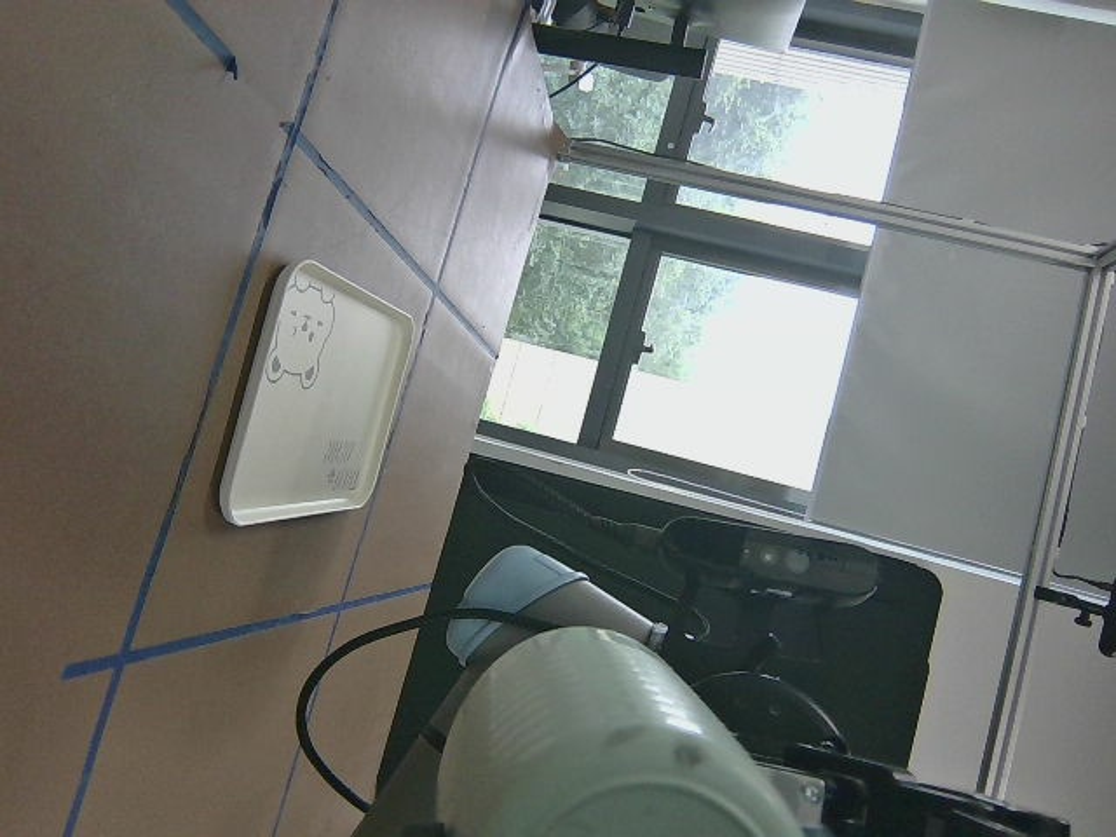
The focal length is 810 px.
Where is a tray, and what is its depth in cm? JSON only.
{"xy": [332, 361], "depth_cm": 76.1}
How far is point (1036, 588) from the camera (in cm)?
124.8
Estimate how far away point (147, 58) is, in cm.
44.2
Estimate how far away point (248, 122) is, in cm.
54.5
